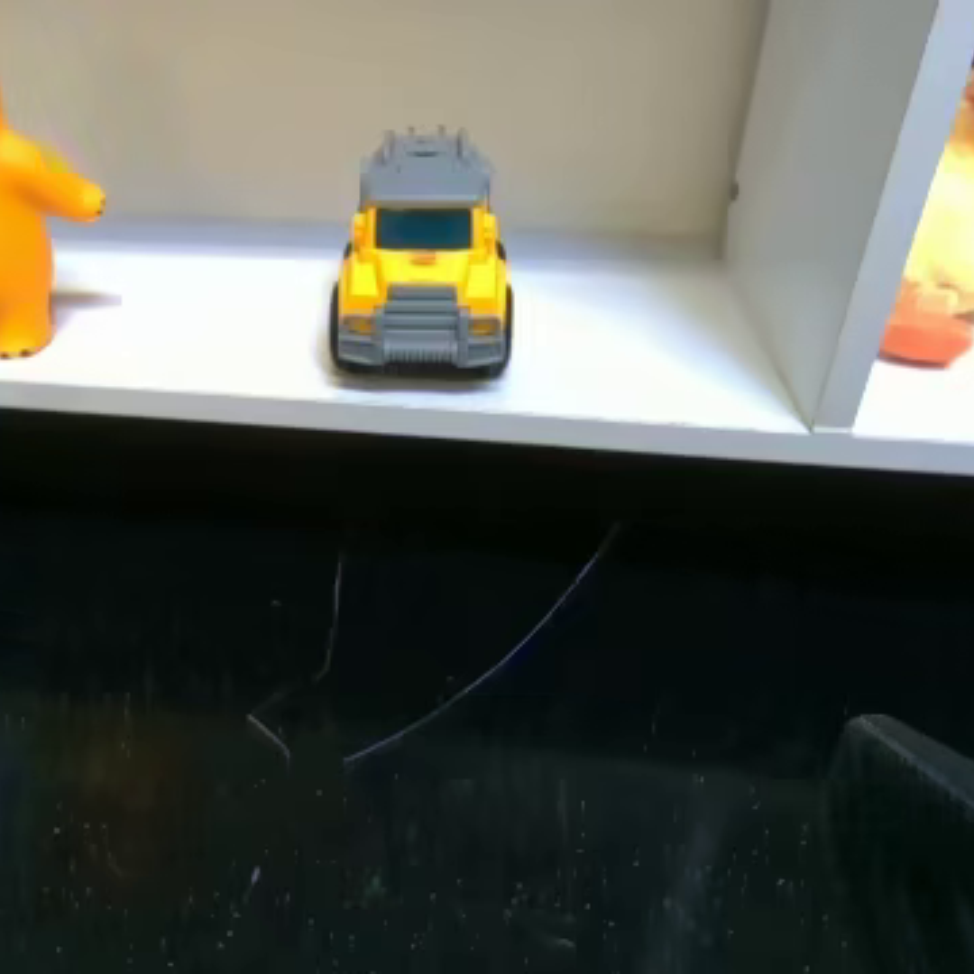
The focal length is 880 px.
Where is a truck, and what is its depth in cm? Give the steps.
Position in the image: (423, 258)
Opposite edges: (348, 246), (504, 255)
Apparent size = sqrt((504 - 348)**2 + (255 - 246)**2) = 156 px
Physical size ~ 5.2 cm
Depth = focal length * physical size / apparent size = 880 * 5.2 / 156 = 29.3 cm
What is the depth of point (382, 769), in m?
0.28
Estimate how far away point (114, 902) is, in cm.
24.5
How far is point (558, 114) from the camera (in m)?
0.42
